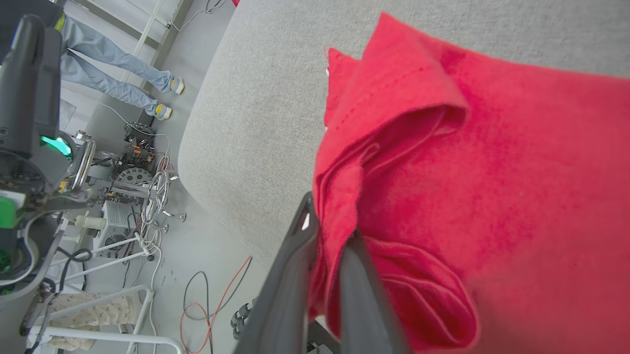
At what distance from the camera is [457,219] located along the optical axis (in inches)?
4.46

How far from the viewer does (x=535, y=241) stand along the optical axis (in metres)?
0.10

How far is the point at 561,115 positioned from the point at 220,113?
1.185 feet

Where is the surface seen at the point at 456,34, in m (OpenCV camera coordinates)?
(0.088, -0.088, 0.146)

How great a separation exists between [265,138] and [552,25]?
9.23 inches

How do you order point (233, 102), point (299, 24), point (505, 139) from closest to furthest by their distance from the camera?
point (505, 139), point (299, 24), point (233, 102)

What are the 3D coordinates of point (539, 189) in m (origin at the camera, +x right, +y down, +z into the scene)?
(0.097, 0.006, 0.101)

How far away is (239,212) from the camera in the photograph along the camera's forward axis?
0.922 feet

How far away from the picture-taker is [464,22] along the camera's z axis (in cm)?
14.5

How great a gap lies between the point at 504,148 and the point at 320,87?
0.504 ft

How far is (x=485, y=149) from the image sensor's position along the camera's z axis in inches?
4.39

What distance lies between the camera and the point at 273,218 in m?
0.23

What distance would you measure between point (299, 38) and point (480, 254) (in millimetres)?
257

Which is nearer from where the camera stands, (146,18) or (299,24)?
(299,24)

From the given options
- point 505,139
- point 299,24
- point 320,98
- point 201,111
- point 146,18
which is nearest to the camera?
point 505,139

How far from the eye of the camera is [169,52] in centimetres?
240.2

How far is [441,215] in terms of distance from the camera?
116 mm

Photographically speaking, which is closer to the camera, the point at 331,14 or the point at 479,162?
the point at 479,162

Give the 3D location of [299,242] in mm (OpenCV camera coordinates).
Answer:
(-5, 22, 78)

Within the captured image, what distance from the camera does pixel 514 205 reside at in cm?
10.4

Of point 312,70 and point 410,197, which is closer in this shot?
point 410,197

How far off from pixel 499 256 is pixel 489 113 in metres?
0.07

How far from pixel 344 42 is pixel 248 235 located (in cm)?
21.4
